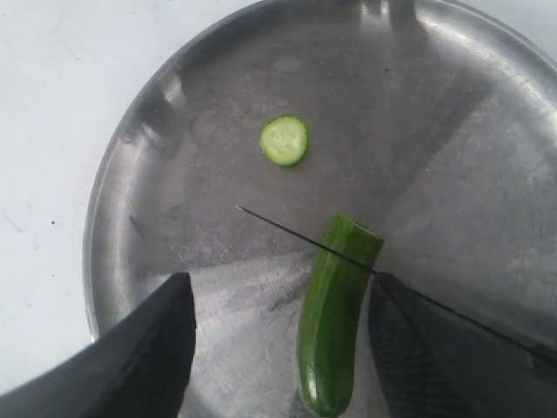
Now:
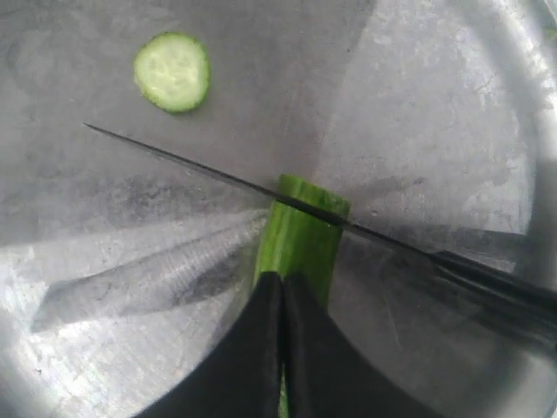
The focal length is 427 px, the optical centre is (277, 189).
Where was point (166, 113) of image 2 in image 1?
[276, 165]
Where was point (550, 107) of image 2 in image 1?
out of view
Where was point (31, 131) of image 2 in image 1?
[194, 168]
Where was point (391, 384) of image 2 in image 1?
on the gripper
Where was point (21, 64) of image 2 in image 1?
[196, 129]
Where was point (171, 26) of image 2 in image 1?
[287, 111]
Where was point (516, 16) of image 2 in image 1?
out of view
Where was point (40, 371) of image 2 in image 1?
hidden
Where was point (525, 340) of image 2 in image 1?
out of view
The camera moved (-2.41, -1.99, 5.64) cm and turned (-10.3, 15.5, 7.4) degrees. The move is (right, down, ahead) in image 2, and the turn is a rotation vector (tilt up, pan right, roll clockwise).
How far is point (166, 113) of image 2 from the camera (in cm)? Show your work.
In image 1: (276, 165)
Lens distortion: small
Without the rotation = (276, 165) rotated by (10.3, -15.5, -7.4) degrees = (147, 92)
Parallax in y = 92 - 113 = -21 px
Pixels from centre = 92 - 189 = -97 px
Depth = (focal length × move down - pixels from centre × move ahead) / parallax = (427 × (-1.99) - (-97) × 5.64) / (-21) = (-849.73 - (-547.08)) / (-21) = -302.65 / (-21) = 14.4 cm
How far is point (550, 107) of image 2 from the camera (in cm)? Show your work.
In image 1: out of view, so can't triangulate
Depth by eye ≈ 18.0 cm
